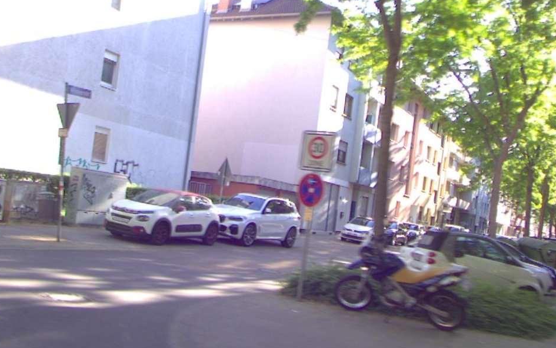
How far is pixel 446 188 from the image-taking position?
70222 mm

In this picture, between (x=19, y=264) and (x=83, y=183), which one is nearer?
(x=19, y=264)

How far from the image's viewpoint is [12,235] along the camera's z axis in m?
12.8

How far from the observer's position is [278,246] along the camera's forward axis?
2180 cm

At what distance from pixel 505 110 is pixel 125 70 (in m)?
17.4

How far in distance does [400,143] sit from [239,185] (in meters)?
22.0

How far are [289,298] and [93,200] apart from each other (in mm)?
8958

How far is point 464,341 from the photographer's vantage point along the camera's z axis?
8.04m

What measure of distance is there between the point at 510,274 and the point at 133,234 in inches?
358

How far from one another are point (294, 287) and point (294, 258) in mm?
8419

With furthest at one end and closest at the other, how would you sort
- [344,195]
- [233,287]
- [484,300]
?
[344,195]
[233,287]
[484,300]

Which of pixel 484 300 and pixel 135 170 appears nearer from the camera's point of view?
pixel 484 300

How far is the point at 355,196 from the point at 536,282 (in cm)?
2714

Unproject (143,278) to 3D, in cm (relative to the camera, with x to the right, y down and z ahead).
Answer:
(-243, 182, 1025)

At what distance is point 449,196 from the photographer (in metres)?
66.5

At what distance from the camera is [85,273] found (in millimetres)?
9685

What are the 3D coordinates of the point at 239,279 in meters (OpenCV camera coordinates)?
(-0.84, 2.16, 12.22)

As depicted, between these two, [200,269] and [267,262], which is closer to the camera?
[200,269]

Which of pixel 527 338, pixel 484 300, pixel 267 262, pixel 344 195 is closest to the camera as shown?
pixel 527 338

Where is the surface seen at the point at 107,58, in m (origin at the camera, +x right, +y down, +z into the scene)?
(-6.48, -4.23, 21.89)

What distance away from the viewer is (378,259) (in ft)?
29.1

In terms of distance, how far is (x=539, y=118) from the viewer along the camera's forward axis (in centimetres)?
2802

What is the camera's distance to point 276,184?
2914 cm
